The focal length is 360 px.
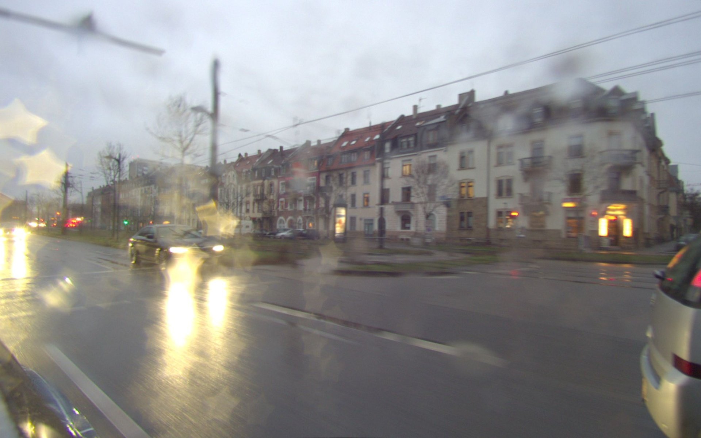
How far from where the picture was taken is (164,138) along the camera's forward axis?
61.8 ft

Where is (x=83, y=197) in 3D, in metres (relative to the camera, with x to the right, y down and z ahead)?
(-27.38, -2.05, 38.18)

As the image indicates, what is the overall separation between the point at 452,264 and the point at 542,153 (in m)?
29.8

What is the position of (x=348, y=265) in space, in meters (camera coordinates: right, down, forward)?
(0.13, 1.59, 12.47)

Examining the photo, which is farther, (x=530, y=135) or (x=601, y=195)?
(x=530, y=135)

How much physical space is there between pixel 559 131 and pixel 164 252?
36831 millimetres

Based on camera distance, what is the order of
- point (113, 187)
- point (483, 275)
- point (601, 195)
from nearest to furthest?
point (483, 275), point (113, 187), point (601, 195)

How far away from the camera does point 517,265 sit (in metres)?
13.3

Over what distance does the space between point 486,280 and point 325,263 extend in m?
5.85

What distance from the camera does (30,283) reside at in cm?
858

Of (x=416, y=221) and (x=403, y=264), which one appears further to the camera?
(x=416, y=221)

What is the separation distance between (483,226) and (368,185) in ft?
59.0

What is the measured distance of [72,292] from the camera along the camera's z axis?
7.56m

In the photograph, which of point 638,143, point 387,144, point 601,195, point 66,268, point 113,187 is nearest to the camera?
point 66,268

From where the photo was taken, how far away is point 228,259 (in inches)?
514

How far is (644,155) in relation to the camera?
125ft

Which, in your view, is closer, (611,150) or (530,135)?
(611,150)

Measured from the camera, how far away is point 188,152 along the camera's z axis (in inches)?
778

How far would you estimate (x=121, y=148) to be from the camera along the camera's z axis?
29.0m

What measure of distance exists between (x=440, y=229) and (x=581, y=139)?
16.7 metres

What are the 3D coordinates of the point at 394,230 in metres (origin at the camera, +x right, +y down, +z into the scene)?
(6.65, 1.63, 48.77)

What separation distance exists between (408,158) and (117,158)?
32.9 m

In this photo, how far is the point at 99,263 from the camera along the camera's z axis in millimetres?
13088
